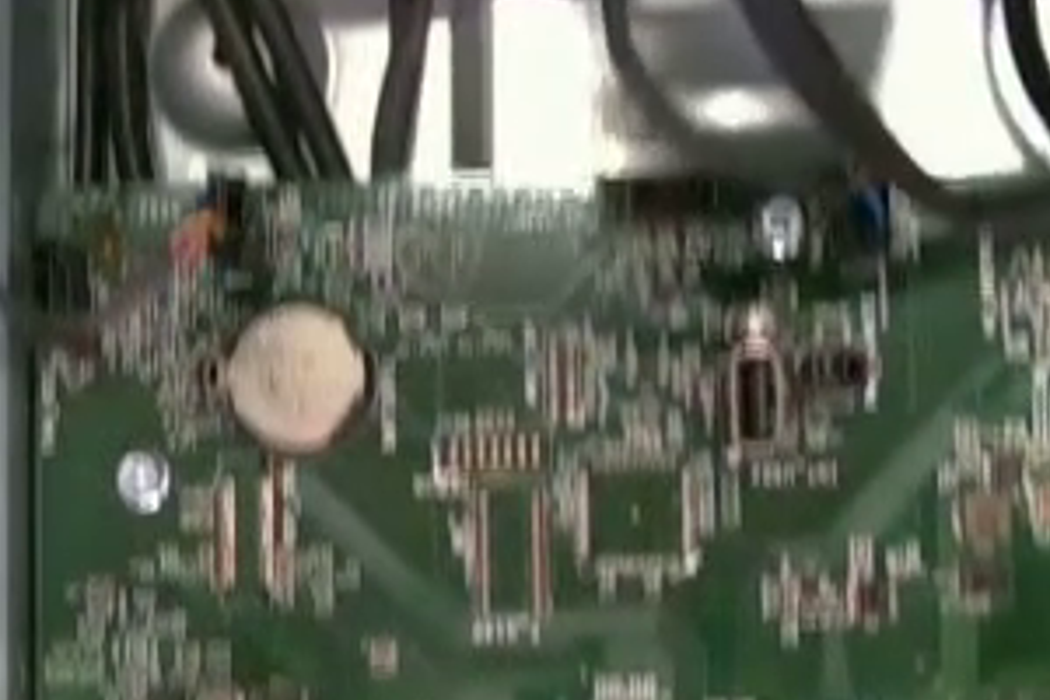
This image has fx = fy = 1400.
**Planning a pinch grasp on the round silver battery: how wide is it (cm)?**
2.1

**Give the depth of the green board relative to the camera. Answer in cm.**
20.4

